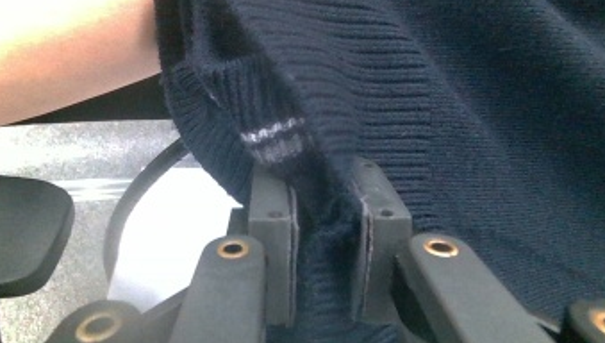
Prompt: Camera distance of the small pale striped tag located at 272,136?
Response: 9.5 cm.

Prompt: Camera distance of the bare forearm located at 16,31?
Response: 14.7 cm.

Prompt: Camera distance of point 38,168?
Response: 125.3 cm.

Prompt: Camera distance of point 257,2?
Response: 9.4 cm.

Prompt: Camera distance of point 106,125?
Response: 144.9 cm.

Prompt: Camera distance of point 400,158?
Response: 12.2 cm.

